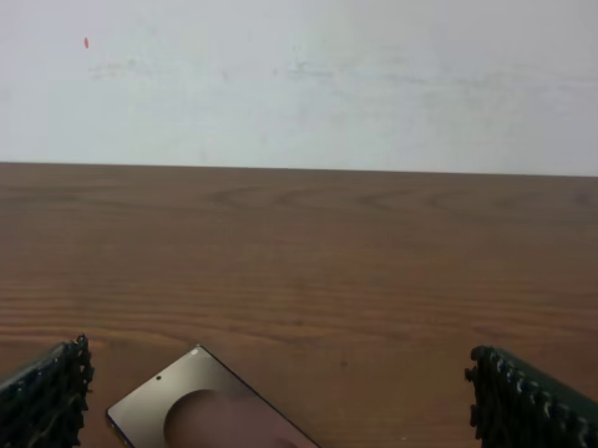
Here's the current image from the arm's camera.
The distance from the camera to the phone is 10 in.
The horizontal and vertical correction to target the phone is 2 in to the left and 6 in down.
